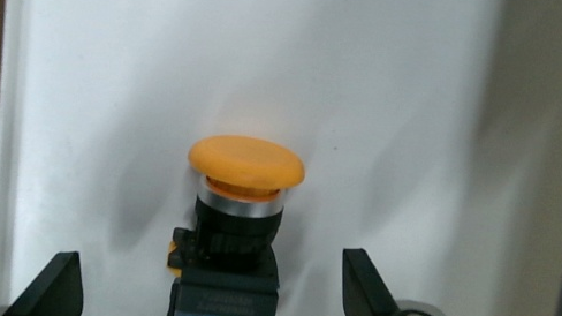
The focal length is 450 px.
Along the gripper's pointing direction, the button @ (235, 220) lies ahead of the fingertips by 4 cm.
